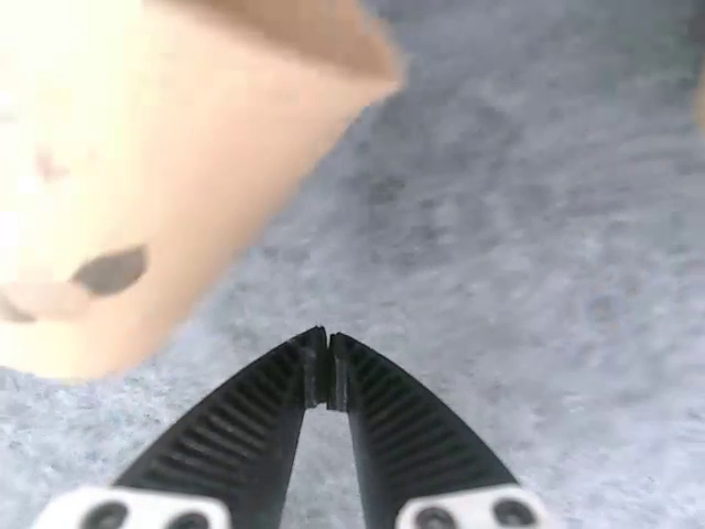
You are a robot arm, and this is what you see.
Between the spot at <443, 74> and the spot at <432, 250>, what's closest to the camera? The spot at <443, 74>
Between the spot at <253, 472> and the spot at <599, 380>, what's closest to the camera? The spot at <253, 472>
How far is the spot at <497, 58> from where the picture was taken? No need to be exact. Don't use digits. One hundred fourteen millimetres
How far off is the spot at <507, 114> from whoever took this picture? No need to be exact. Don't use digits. One hundred twenty millimetres
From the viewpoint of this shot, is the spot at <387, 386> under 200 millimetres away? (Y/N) Y
